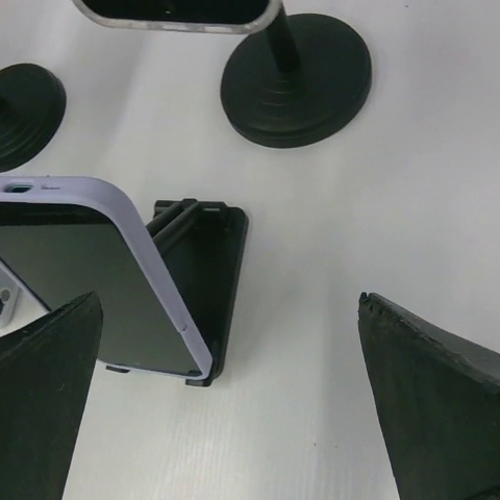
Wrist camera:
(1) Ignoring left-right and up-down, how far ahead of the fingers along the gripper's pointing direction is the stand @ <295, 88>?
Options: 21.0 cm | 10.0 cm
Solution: 21.0 cm
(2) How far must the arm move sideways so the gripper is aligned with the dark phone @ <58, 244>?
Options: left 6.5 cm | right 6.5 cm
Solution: left 6.5 cm
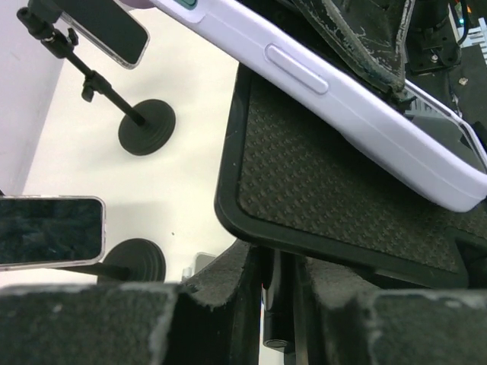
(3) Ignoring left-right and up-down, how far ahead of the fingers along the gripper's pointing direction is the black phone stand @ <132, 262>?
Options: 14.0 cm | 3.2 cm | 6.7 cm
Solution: 14.0 cm
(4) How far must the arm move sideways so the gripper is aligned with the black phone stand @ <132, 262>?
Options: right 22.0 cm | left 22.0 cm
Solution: left 22.0 cm
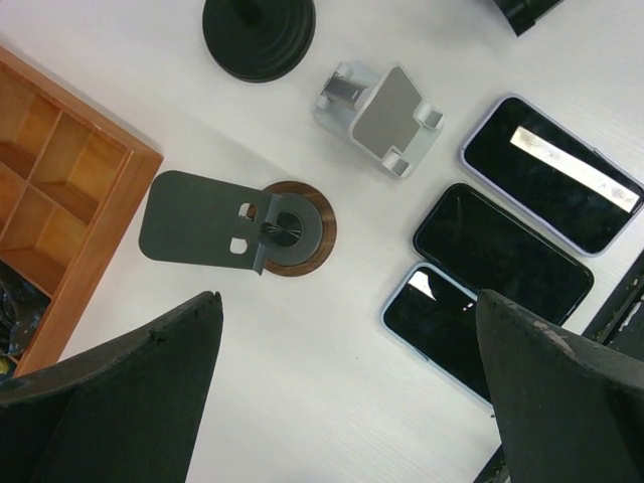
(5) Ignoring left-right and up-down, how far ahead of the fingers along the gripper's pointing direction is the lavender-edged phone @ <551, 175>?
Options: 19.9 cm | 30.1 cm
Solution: 19.9 cm
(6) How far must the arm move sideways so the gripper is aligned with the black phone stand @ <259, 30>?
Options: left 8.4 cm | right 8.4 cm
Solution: left 8.4 cm
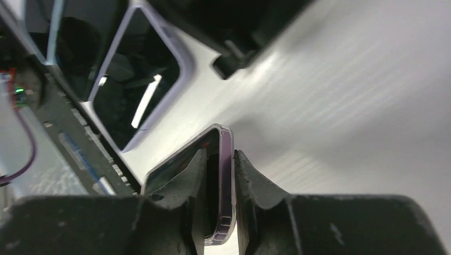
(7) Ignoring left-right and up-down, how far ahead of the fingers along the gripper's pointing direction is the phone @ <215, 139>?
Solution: 0.5 cm
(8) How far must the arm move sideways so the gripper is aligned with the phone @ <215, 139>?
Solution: left 0.4 cm
